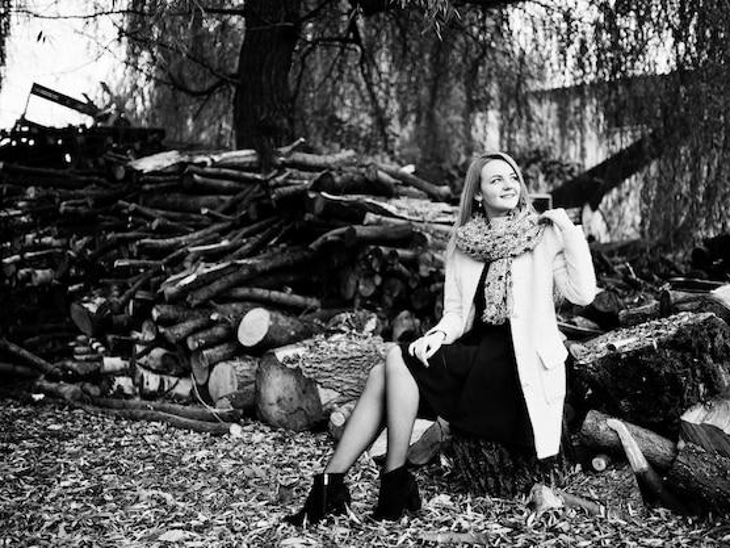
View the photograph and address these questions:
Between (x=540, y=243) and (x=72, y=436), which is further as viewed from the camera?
(x=72, y=436)

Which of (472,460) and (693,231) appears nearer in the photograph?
(472,460)

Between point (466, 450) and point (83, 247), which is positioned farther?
point (83, 247)

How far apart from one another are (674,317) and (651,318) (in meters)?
0.49

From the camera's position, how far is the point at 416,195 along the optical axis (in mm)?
7080

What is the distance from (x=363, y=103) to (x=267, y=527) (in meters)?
7.82

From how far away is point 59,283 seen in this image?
6.94m

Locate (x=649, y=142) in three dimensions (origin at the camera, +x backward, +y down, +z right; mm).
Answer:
(-6863, -1076, 2330)

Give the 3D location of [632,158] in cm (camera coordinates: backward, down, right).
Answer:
(-735, -101, 234)

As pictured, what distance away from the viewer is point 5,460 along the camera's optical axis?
4444 millimetres

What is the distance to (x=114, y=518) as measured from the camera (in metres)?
3.49

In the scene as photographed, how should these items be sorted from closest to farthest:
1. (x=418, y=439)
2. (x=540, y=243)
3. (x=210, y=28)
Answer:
(x=540, y=243), (x=418, y=439), (x=210, y=28)

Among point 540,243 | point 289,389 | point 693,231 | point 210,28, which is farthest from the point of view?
point 210,28

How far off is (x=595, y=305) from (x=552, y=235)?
141 centimetres

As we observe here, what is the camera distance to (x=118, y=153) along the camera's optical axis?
7677mm

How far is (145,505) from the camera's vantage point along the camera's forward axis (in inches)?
144

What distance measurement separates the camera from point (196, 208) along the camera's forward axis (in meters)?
6.71

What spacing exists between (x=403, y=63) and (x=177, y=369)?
4.92m

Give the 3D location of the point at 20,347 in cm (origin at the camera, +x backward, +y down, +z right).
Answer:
(-672, 58, -273)

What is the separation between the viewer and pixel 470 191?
365cm

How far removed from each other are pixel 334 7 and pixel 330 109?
1.92 meters

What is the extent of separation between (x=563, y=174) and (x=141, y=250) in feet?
19.7

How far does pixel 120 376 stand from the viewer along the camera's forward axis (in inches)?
236
